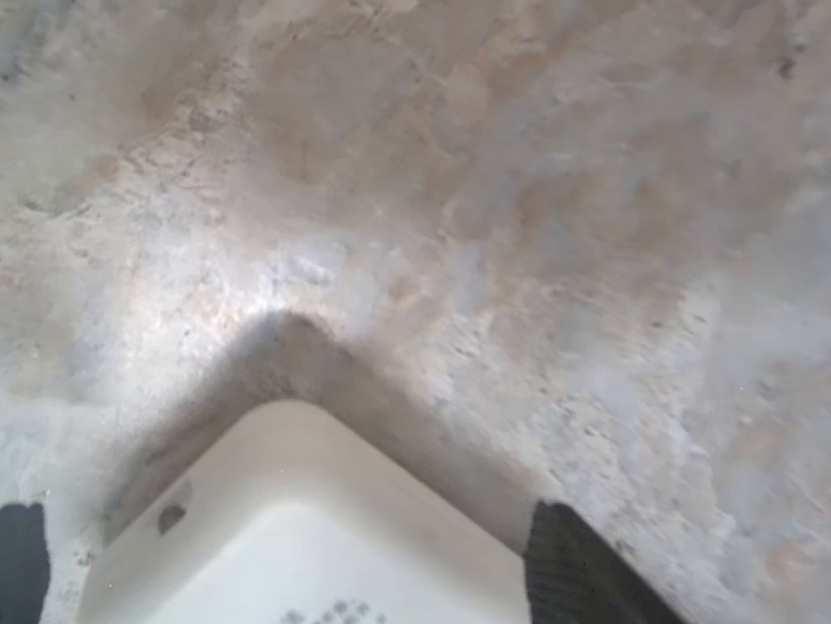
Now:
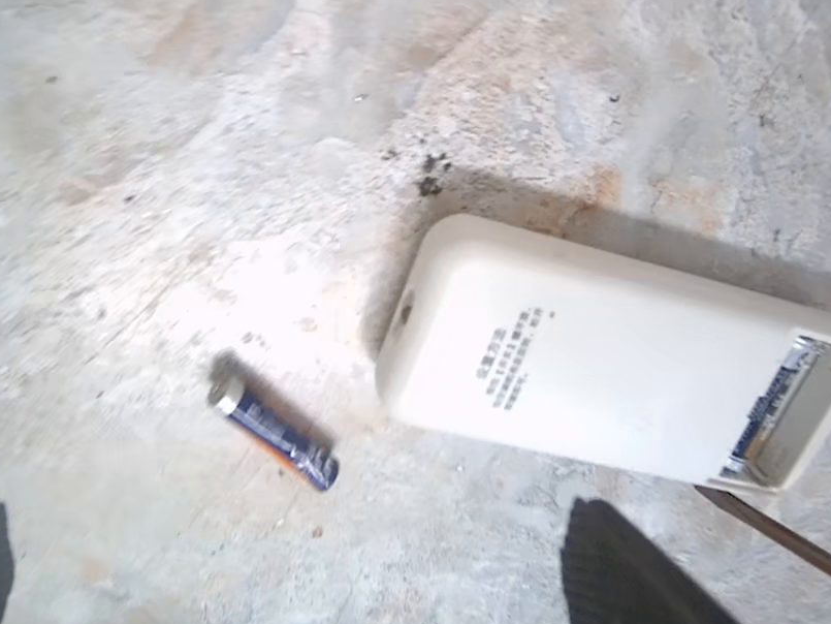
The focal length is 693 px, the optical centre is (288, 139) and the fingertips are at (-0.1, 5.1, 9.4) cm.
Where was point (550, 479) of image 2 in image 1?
out of view
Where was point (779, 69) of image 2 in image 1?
[647, 493]
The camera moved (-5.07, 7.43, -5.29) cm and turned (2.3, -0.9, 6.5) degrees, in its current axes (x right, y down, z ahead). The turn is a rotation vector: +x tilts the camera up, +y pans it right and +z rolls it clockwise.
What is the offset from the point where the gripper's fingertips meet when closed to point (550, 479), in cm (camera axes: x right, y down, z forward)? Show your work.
Same point in image 1: out of view, so can't triangulate
Estimated depth ≈ 21.3 cm
Right of the camera ≈ 8.1 cm
Down from the camera ≈ 9.7 cm
Offset = (right, down, depth) − fingertips = (8.1, 9.7, 21.3) − (-0.1, 5.1, 9.4) = (8.2, 4.6, 11.9) cm
If I closed now, would that point be between the fingertips? no
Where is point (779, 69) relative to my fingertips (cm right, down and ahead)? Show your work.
Same point in image 1: (647, 493)
Lens distortion: small
With the camera's turn undone = (647, 493) rotated by (-2.3, 0.9, -6.5) degrees = (709, 487)
Shift in y = 487 − 69 = 418 px
Pixels from centre = 487 − 139 = 348 px
Depth = (focal length × move down − pixels from centre × move ahead) ÷ shift = (693 × 7.43 − 348 × (-5.29)) ÷ 418 = (5148.99 − (-1840.92)) ÷ 418 = 6989.91 ÷ 418 = 16.7 cm
Right of the camera = (x − centre x) × depth ÷ focal length = (779 − 288) × 16.7 ÷ 693 = 11.8 cm
Down from the camera = (y − centre y) × depth ÷ focal length = (69 − 139) × 16.7 ÷ 693 = -1.7 cm
Offset = (right, down, depth) − fingertips = (11.8, -1.7, 16.7) − (-0.1, 5.1, 9.4) = (11.9, -6.8, 7.3) cm
If I closed now, would that point be between the fingertips? no
